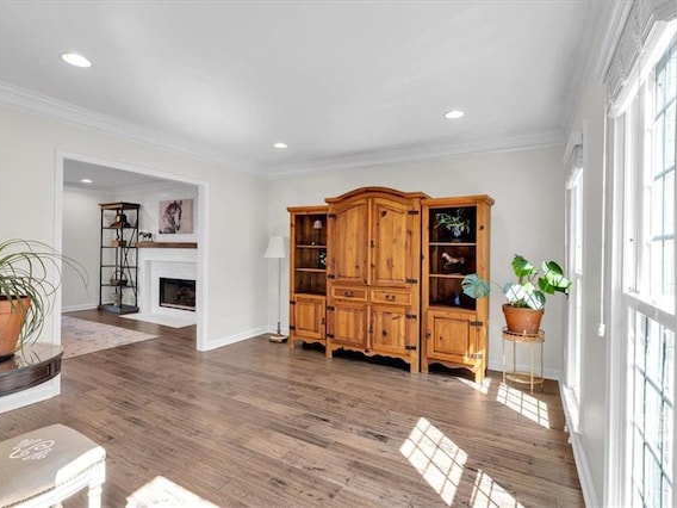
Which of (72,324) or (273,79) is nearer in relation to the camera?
(273,79)

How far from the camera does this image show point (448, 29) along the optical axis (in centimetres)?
210

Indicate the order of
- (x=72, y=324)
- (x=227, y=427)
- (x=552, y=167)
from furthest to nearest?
(x=72, y=324)
(x=552, y=167)
(x=227, y=427)

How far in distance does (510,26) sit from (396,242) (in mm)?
2282

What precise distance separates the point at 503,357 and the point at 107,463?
3433 mm

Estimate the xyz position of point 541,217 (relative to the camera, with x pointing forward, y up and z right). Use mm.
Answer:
(3909, 380, 2111)

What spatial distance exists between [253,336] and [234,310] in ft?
1.85

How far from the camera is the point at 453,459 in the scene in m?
2.34

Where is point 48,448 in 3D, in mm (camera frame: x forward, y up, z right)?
(1458, -796, -1187)

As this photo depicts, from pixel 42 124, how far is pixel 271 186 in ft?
9.88

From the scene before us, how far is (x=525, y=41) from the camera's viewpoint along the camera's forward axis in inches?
87.5

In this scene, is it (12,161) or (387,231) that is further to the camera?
(387,231)

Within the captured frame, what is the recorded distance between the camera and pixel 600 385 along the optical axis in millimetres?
1797

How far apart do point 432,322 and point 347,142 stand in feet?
7.28

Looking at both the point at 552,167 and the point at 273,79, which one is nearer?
the point at 273,79

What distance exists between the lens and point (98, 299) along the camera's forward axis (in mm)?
7888

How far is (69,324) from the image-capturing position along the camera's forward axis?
5963mm

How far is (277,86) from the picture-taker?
280 centimetres

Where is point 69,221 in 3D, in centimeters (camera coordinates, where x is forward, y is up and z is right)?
(739, 68, -556)

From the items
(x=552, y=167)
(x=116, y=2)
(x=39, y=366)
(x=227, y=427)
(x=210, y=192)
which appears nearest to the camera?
(x=39, y=366)

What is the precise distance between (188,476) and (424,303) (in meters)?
2.69

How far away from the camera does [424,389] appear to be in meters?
3.51

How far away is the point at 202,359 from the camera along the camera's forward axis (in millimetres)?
4283
